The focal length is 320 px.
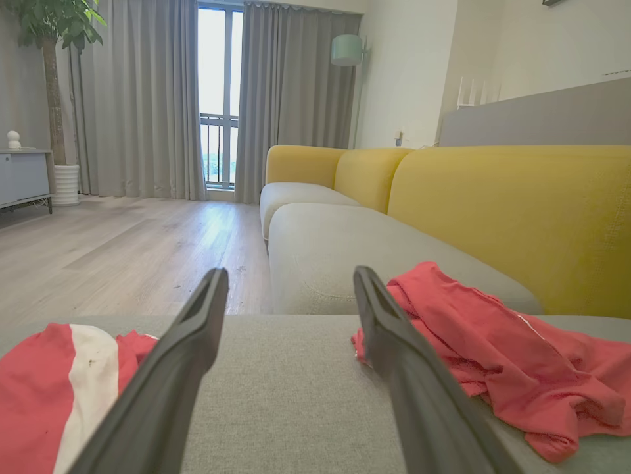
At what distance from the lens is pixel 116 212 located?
261.3cm

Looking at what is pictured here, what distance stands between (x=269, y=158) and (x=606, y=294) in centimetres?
248.5

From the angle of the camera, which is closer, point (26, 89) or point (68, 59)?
point (26, 89)

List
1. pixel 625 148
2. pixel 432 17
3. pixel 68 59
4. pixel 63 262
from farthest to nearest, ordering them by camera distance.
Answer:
1. pixel 68 59
2. pixel 432 17
3. pixel 63 262
4. pixel 625 148

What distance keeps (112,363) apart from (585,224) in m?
0.888

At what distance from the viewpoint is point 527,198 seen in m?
0.866

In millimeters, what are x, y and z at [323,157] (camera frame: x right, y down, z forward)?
(65, -678, 2806)

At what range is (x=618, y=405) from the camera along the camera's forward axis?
269 millimetres

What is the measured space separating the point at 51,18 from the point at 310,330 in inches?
132.41

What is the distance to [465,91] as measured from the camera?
180.6 cm

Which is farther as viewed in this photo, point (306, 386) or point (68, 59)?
point (68, 59)

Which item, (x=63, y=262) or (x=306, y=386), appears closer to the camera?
(x=306, y=386)

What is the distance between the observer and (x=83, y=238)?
6.096ft

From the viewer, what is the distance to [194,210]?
116.86 inches

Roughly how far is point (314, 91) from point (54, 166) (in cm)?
259.2

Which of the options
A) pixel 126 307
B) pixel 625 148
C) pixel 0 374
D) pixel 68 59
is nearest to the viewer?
pixel 0 374

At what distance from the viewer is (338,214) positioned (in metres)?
1.338

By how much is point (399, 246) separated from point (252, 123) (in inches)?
118.07

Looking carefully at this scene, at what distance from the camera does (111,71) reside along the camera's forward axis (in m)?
3.129

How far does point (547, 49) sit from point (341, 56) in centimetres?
186.2

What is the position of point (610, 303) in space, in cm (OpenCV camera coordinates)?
(62.3, 14.1, 69.8)

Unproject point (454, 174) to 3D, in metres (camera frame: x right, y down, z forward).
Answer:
(0.497, -0.222, 1.204)

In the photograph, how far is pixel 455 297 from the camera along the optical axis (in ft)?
1.061
